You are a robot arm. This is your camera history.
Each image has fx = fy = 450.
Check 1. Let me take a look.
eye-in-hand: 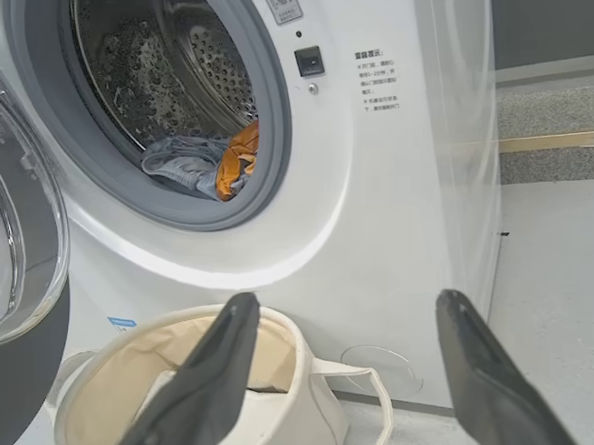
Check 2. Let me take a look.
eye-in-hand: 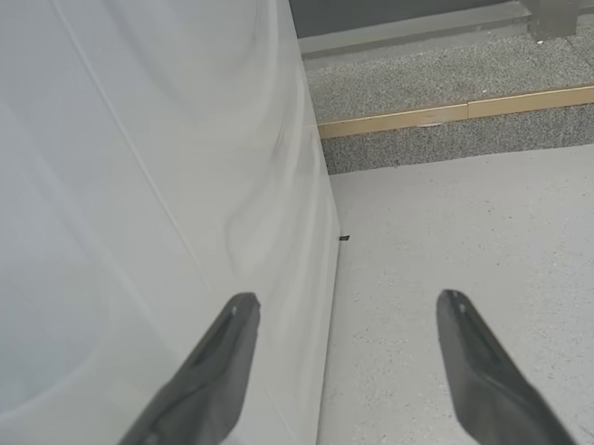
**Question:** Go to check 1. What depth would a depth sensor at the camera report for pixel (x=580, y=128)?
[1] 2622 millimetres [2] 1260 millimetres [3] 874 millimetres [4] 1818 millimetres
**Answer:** [3]

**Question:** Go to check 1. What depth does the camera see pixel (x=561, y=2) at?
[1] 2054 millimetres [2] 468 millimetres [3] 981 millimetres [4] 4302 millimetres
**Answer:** [3]

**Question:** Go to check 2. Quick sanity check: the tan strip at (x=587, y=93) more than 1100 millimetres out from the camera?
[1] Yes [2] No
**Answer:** [2]

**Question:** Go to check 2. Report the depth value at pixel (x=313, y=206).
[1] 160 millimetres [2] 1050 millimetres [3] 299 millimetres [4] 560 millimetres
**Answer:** [4]

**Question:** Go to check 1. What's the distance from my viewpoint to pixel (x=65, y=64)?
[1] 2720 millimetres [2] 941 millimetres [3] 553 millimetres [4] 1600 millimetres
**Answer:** [3]

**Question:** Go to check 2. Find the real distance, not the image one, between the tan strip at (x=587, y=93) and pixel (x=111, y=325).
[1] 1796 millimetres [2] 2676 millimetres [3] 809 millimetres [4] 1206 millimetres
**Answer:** [3]

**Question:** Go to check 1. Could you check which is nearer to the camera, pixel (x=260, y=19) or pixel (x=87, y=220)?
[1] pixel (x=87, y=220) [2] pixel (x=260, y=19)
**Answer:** [2]

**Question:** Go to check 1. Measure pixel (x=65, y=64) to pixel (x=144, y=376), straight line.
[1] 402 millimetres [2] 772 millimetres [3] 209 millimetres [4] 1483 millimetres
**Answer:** [1]

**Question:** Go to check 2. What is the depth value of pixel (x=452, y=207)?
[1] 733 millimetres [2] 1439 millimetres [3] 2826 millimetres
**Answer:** [1]

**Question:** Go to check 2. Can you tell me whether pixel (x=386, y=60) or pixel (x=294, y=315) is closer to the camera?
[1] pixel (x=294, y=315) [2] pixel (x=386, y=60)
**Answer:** [1]

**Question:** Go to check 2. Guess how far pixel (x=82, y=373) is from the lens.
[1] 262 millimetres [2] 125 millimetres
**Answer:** [1]

